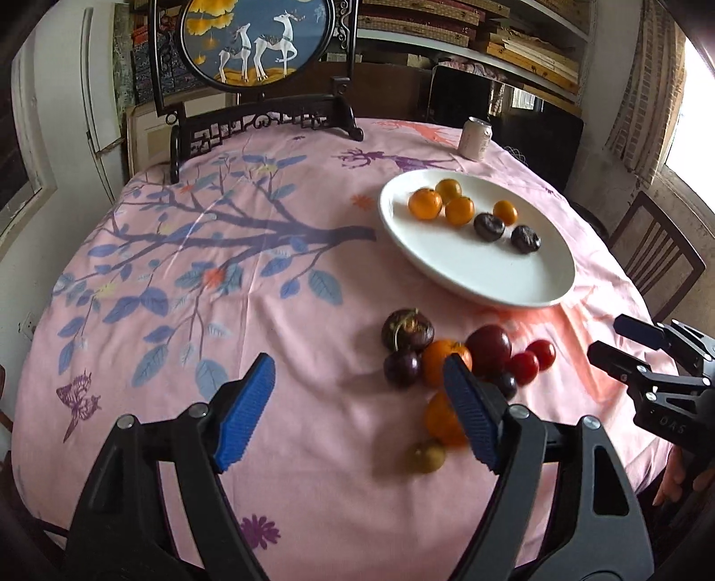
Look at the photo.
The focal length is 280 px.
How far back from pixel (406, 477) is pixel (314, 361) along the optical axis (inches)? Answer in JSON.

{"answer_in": 2.1}

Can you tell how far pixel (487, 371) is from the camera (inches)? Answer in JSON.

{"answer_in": 7.1}

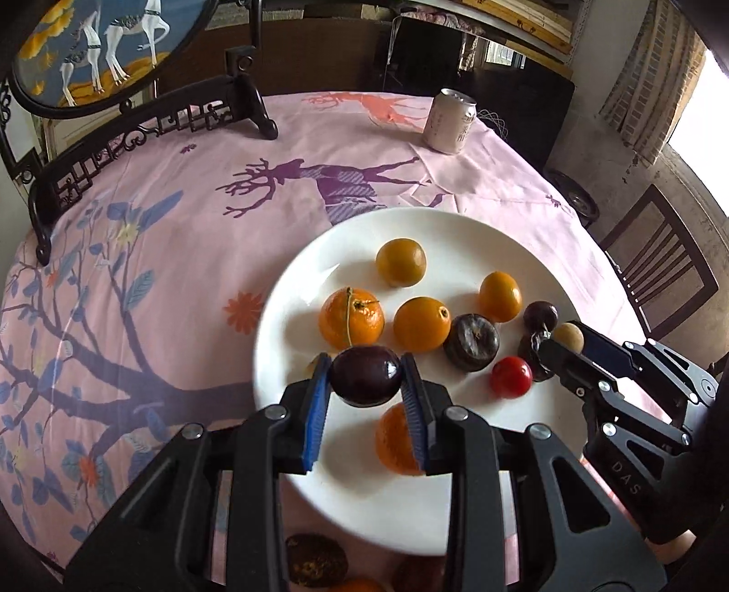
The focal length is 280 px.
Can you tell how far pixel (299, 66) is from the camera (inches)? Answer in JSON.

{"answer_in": 28.8}

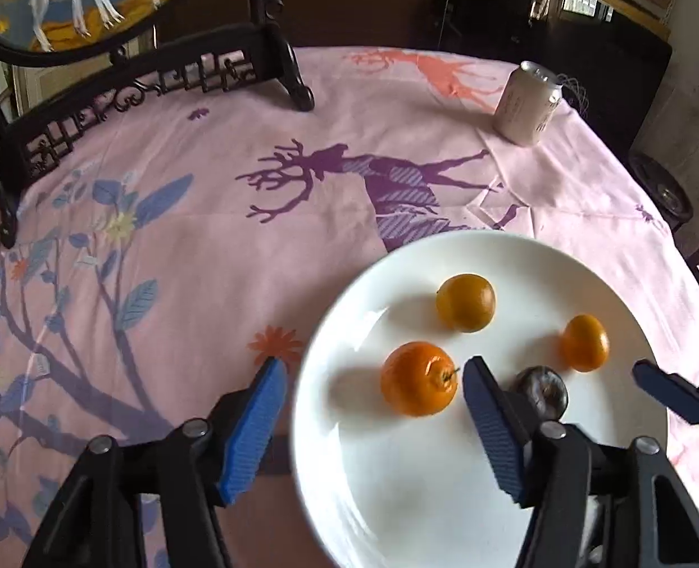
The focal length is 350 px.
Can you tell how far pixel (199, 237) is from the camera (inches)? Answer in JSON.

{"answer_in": 9.3}

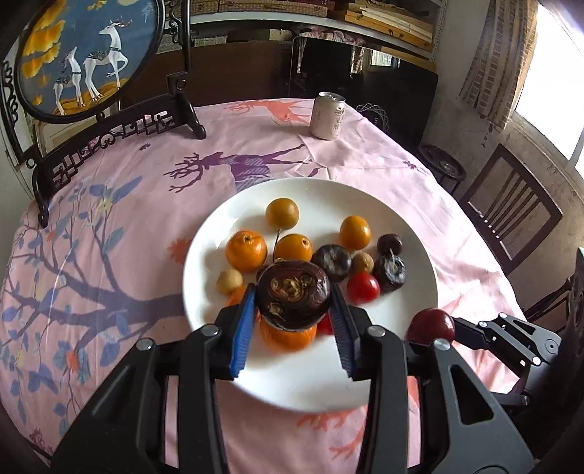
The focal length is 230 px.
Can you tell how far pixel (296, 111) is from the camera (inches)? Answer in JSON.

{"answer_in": 20.0}

